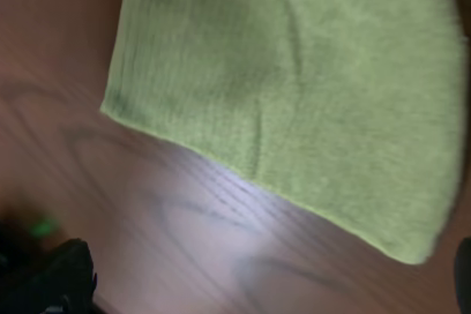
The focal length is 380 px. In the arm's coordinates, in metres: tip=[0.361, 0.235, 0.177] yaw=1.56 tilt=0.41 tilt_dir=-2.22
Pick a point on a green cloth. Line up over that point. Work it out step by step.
Green cloth: at (288, 68)
Going straight down, the gripper lands at: (354, 134)
Gap right in the image ≈ -0.049 m
Gap up in the image ≈ 0.044 m
Image right, in the arm's axes = (cos(yaw), sin(yaw)) = (cos(1.56), sin(1.56)) = (0.011, 1.000)
Image up, in the arm's axes = (-sin(yaw), cos(yaw)) = (-1.000, 0.011)
Move = gap right × image right + gap up × image up = -0.049 × (0.011, 1.000) + 0.044 × (-1.000, 0.011) = (-0.045, -0.049) m
New position = tip + move = (0.361, 0.235) + (-0.045, -0.049) = (0.316, 0.186) m
Distance to move = √((-0.045)² + (-0.049)²) = 0.067 m
Lined up before the move (within 0.02 m)? 0.067 ≥ 0.02, so no
